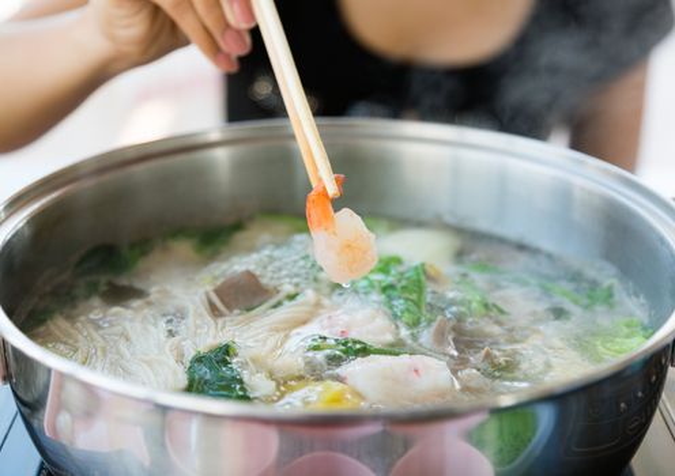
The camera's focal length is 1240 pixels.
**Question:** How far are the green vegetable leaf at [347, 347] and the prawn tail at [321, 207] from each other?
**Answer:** 2.3 in

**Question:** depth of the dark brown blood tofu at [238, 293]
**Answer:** 22.3 in

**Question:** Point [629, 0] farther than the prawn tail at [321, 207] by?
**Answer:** 13.1 in

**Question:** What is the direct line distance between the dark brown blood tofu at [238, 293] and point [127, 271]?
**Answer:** 3.3 in

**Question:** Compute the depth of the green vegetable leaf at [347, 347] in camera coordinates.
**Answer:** 20.2 in

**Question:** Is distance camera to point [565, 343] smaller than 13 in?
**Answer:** No

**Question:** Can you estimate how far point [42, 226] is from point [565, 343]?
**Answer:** 9.5 in

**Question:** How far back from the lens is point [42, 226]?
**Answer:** 22.4 in

